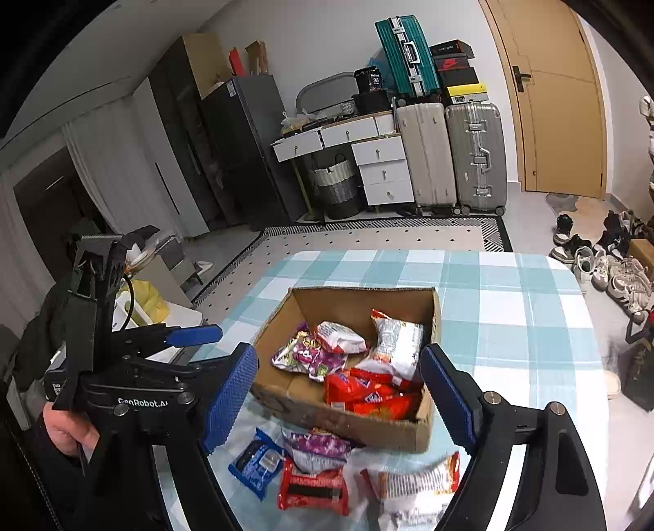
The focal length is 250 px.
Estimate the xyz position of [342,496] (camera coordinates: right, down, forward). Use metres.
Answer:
(0.004, 0.231, 0.198)

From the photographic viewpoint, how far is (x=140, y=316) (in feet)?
2.185

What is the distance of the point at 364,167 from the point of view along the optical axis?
5.683ft

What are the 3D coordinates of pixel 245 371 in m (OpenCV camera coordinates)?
(-0.040, 0.038, 0.098)

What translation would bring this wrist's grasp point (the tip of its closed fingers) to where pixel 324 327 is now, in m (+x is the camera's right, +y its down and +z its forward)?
(-0.021, 0.026, 0.217)

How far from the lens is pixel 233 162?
210.4 centimetres

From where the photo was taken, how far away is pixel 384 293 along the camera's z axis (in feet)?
1.037

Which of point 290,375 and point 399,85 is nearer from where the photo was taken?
point 290,375

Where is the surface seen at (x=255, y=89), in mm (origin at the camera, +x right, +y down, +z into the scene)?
(-755, -1745, 1667)

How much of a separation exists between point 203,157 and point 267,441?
291.0 cm

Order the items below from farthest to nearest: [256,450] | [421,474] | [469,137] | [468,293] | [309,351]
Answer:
[469,137] > [468,293] > [309,351] > [256,450] > [421,474]

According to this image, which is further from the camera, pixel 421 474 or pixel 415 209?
pixel 415 209

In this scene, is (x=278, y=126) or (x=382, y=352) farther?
(x=278, y=126)

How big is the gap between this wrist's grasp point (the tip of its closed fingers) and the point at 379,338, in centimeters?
16.8

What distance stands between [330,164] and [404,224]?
34.01 inches

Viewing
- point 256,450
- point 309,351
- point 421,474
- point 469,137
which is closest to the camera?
point 421,474

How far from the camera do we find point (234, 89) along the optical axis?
153.0cm

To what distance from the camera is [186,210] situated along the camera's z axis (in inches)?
111.76

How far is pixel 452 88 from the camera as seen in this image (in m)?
1.159

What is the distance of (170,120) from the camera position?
2022 millimetres

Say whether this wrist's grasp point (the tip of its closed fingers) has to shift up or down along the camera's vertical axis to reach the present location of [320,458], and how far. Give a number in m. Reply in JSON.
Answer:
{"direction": "down", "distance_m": 0.137}

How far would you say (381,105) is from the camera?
1.412 metres

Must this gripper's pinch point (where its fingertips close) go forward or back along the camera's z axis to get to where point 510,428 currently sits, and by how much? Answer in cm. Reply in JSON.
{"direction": "back", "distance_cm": 7.3}

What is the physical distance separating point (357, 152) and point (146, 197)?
291.9 centimetres

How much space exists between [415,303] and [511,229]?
1.546 meters

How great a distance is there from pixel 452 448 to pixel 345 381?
154 millimetres

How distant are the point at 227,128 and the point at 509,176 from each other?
102.54 inches
